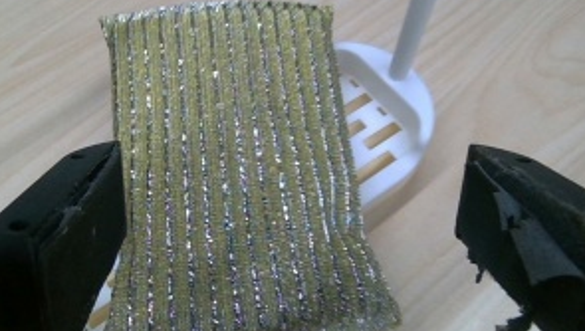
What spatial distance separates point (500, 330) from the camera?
15.4cm

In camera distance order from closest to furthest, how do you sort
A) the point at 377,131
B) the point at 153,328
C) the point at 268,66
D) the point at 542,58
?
the point at 153,328
the point at 268,66
the point at 377,131
the point at 542,58

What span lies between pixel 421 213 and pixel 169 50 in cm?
11.6

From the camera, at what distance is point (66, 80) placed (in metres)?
0.203

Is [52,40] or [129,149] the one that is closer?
[129,149]

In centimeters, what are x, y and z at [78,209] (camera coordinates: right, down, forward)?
(-3.7, 0.8, 7.1)

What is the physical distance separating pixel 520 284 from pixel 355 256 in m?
0.063

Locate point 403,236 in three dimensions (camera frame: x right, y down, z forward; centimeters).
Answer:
(4.3, 2.8, 17.4)

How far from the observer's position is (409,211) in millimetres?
178

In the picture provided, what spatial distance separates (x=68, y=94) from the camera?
0.654 ft

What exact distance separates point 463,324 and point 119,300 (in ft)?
0.387

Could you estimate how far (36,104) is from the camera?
19.7cm

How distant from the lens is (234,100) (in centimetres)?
14.9

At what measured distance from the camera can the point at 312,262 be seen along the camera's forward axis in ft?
0.452

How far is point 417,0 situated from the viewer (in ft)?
0.450

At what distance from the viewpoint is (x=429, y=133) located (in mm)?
163

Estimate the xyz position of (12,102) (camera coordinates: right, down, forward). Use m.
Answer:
(-0.137, -0.031, 0.197)

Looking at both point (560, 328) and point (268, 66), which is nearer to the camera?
point (560, 328)

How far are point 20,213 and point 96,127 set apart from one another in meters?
0.138

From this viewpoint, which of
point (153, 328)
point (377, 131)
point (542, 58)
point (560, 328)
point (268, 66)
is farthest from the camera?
point (542, 58)

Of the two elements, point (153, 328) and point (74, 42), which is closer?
point (153, 328)

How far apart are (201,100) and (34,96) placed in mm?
108

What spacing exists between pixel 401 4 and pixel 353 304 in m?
0.159
